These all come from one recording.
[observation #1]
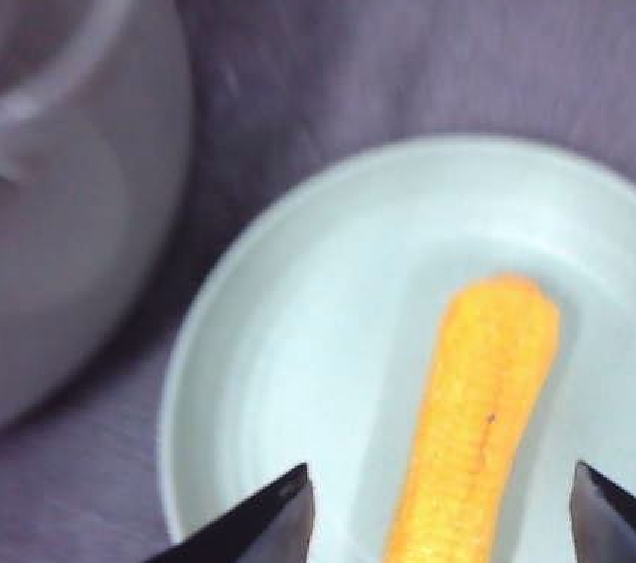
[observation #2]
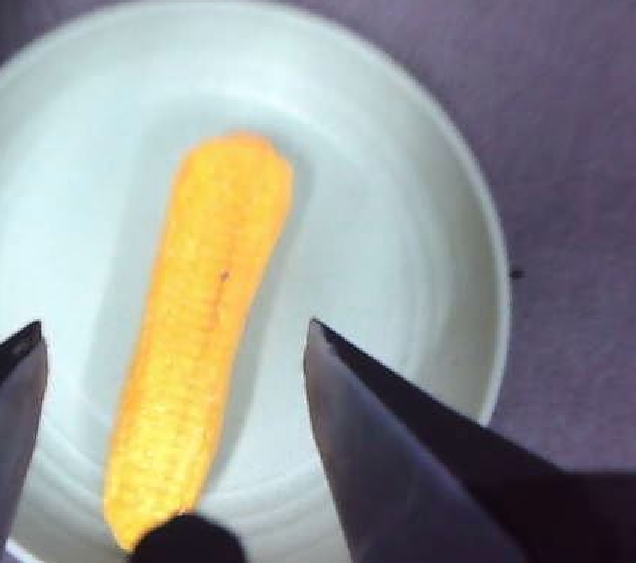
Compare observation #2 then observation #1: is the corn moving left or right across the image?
right

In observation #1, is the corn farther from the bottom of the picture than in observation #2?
no

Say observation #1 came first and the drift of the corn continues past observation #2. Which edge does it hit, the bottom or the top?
the top

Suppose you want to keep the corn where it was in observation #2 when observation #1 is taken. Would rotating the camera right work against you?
no

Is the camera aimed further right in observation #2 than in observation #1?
yes

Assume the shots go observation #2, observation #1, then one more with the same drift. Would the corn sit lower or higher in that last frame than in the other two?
lower

